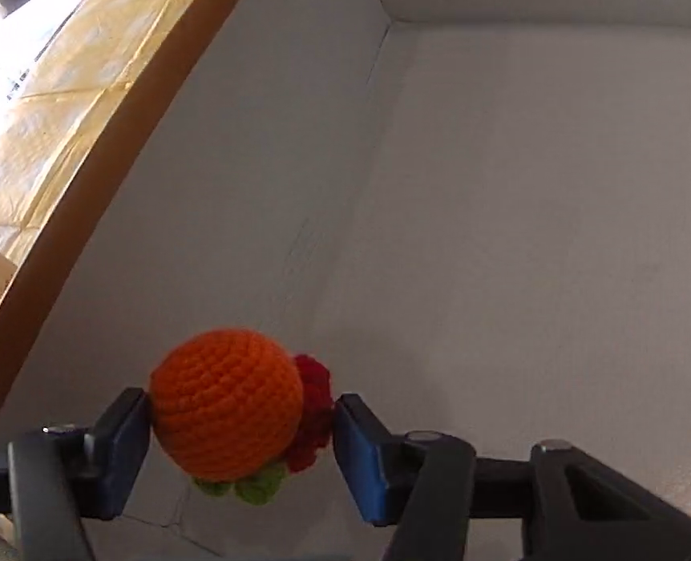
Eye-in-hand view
Let me know the depth of the point at <343, 345>. [millimeters] Reply in plain English. Answer: That's 221 mm.
Find the real distance, not the image one, between the point at <451, 229> and the point at <343, 345>. [millimeters] Reply in plain English. Answer: Somewhere around 61 mm.
What distance is the point at <231, 24> from the camera at in millimeters? Reply in plain English. Answer: Close to 183 mm.
Say whether the point at <451, 229> sits closer to the lens than the point at <18, 372> does. Answer: nope
Could you estimate how far the point at <214, 224> is from the camera in millimeters? Reply in plain English. Answer: The camera is 188 mm from the point at <214, 224>.
Let me know the depth of the point at <286, 72>. [millimeters] Reply in plain English. Answer: The point at <286, 72> sits about 214 mm away.
What's the range from the camera to the point at <195, 161> in millimeters? Reply in plain English. Answer: It's about 176 mm away.
How far is the point at <214, 224> to the point at <231, 24> in millimeters? Reply in plain English. Answer: Roughly 67 mm.
